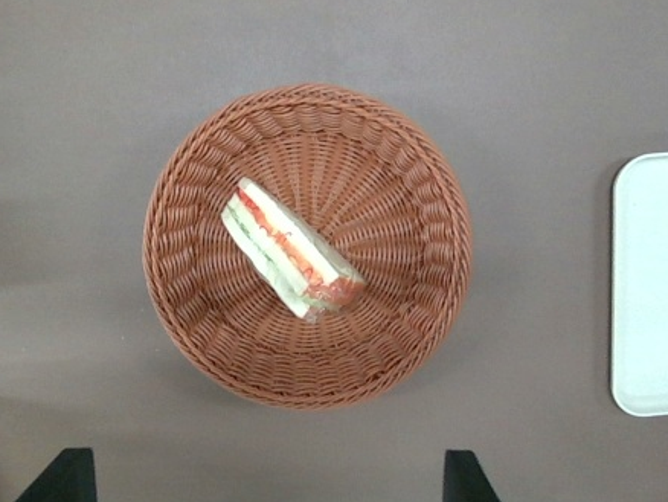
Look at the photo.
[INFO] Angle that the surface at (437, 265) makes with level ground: 59 deg
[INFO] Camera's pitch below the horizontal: 81 deg
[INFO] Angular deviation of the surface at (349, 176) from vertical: 86 deg
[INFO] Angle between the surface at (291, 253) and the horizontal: 44 deg
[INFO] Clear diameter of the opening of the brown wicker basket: 27.4 centimetres
